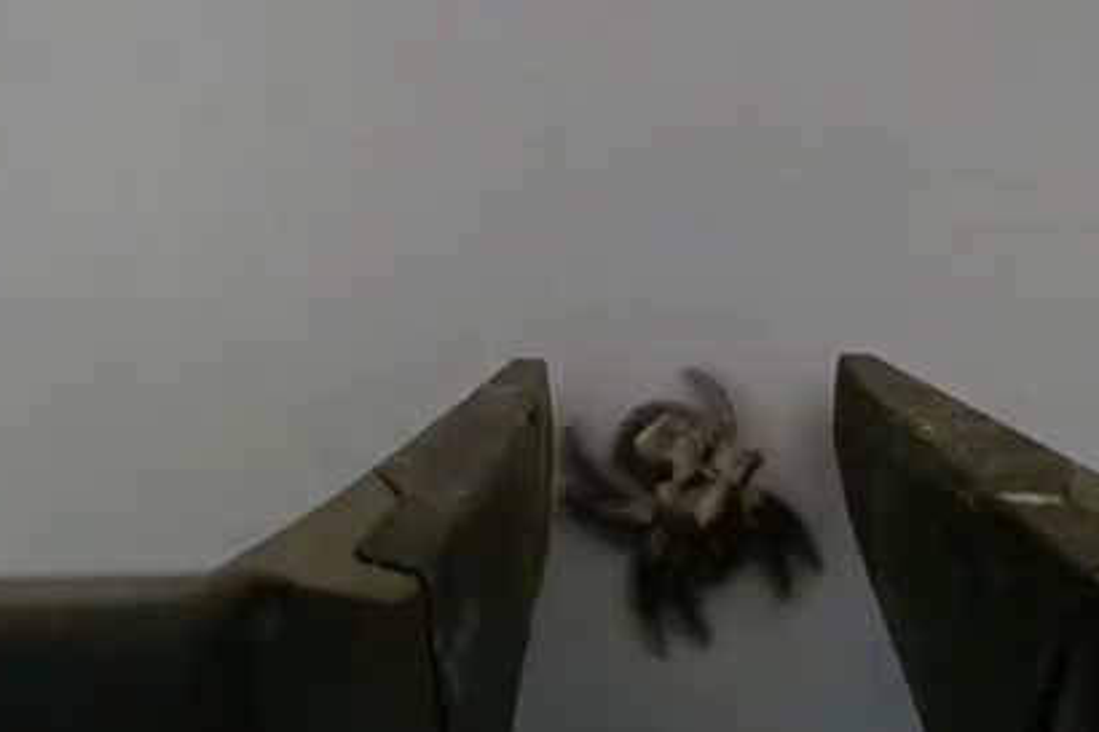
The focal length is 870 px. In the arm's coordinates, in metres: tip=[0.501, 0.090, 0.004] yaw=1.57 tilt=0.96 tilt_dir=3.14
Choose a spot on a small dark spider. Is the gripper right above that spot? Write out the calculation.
Small dark spider: at (682, 502)
Going straight down, the gripper lands at: (691, 420)
Error right in the image: about -0.001 m
Error up in the image: about -0.010 m
Image right, in the arm's axes = (cos(yaw), sin(yaw)) = (cos(1.57), sin(1.57)) = (0.001, 1.000)
Image up, in the arm's axes = (-sin(yaw), cos(yaw)) = (-1.000, 0.001)
Move = error right * image right + error up * image up = -0.001 * (0.001, 1.000) + (-0.010) * (-1.000, 0.001) = (0.010, -0.001) m
Goal = tip + move = (0.501, 0.090) + (0.010, -0.001) = (0.511, 0.089) m
Length of the move = sqrt(0.010^2 + (-0.001)^2) = 0.010 m
Lined up (within 0.02 m)? 0.010 < 0.02, so yes
